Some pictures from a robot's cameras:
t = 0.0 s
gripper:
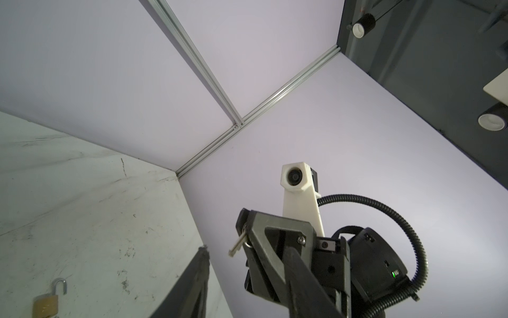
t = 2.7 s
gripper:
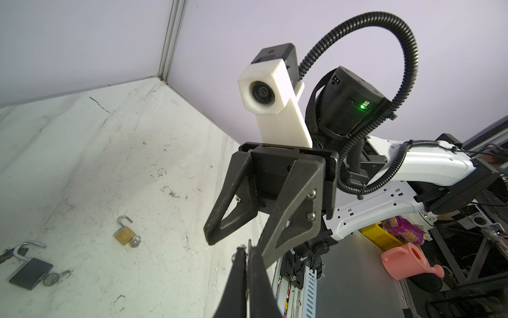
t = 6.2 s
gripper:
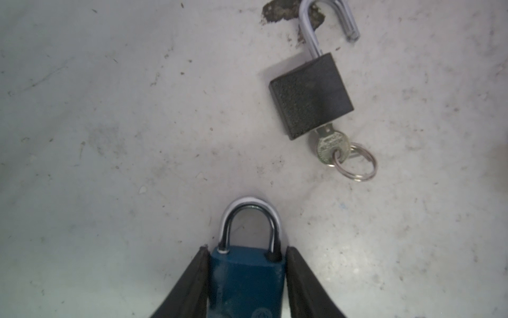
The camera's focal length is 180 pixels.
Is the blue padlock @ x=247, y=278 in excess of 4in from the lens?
no
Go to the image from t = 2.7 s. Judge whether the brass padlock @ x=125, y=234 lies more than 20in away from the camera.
no
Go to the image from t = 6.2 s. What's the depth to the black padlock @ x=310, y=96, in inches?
around 3in
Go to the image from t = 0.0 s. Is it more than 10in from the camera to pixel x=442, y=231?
yes
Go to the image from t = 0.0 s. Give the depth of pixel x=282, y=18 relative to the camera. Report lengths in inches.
around 22in
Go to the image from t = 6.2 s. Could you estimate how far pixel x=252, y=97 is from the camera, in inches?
around 4in
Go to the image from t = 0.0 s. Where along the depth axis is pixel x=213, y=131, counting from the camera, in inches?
around 32in
